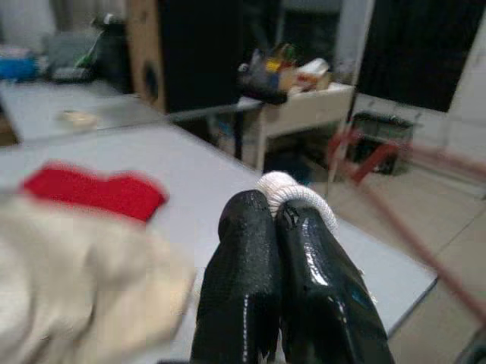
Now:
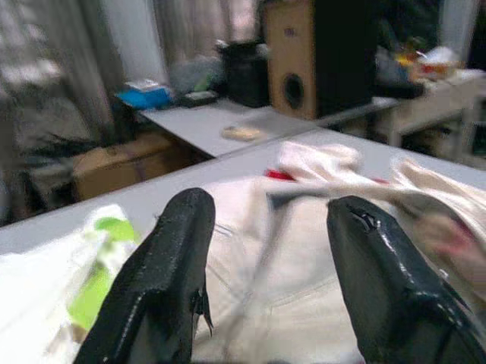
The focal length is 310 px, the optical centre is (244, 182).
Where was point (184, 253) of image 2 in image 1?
on the gripper
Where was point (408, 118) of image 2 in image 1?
[276, 123]
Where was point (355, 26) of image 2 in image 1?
[212, 22]
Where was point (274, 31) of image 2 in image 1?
[134, 12]
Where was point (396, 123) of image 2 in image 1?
[264, 126]
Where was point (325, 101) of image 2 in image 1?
[178, 94]
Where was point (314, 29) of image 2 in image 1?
[163, 17]
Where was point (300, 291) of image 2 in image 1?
out of view
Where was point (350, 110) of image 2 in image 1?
[209, 107]
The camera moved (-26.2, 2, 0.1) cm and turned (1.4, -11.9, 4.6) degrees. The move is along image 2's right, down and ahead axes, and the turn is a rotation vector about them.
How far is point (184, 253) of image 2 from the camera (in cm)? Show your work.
In image 1: it moves with the camera, so can't triangulate
Depth: about 6.7 cm
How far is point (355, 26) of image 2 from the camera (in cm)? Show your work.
In image 1: (212, 22)
Lens distortion: small
With the camera's turn undone = (212, 22) rotated by (-1.4, 11.9, -4.6) degrees = (264, 33)
Disparity in x = 264 - 355 = -91 px
Pixels from centre = 264 - 244 = 20 px
Depth = (focal length * move right - pixels from centre * move ahead) / disparity = (310 * (-26.2) - 20 * 0.1) / (-91) = (-8122 - 2) / (-91) = -8124 / (-91) = 89.3 cm
